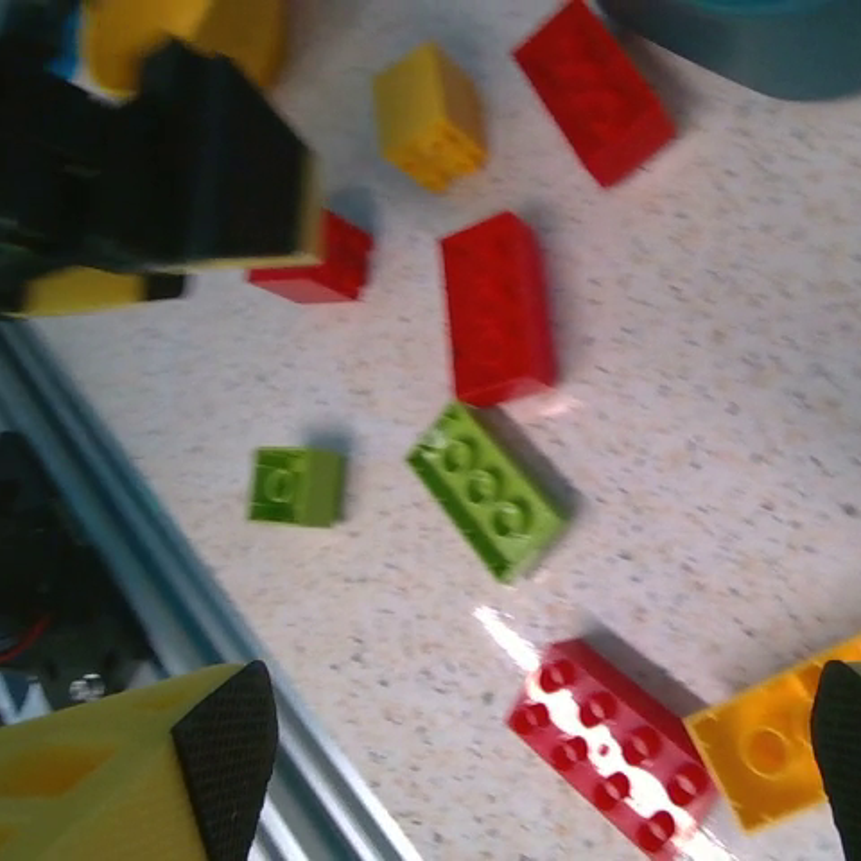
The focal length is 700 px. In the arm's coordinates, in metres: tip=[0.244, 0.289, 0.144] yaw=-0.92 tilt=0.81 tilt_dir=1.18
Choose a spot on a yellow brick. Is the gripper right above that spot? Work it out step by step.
Yellow brick: pixel (429, 108)
Spot straight below the gripper: (754, 637)
Offset right in the image ≈ -0.099 m
Offset up in the image ≈ 0.192 m
Image right, in the arm's axes = (cos(yaw), sin(yaw)) = (cos(-0.92), sin(-0.92)) = (0.606, -0.796)
Image up, in the arm's axes = (-sin(yaw), cos(yaw)) = (0.796, 0.606)
Move = offset right · image right + offset up · image up = -0.099 · (0.606, -0.796) + 0.192 · (0.796, 0.606) = (0.093, 0.195) m
New position = tip + move = (0.244, 0.289) + (0.093, 0.195) = (0.337, 0.484) m
Length of the move = √(0.093² + 0.195²) = 0.216 m
Lined up (within 0.02 m)? 0.216 ≥ 0.02, so no
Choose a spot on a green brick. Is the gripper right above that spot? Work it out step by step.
Green brick: pixel (488, 497)
Spot straight below the gripper: (754, 637)
Offset right in the image ≈ -0.085 m
Offset up in the image ≈ 0.046 m
Image right, in the arm's axes = (cos(yaw), sin(yaw)) = (cos(-0.92), sin(-0.92)) = (0.606, -0.796)
Image up, in the arm's axes = (-sin(yaw), cos(yaw)) = (0.796, 0.606)
Move = offset right · image right + offset up · image up = -0.085 · (0.606, -0.796) + 0.046 · (0.796, 0.606) = (-0.015, 0.096) m
New position = tip + move = (0.244, 0.289) + (-0.015, 0.096) = (0.229, 0.385) m
Length of the move = √((-0.015)² + 0.096²) = 0.097 m
Lined up (within 0.02 m)? 0.097 ≥ 0.02, so no
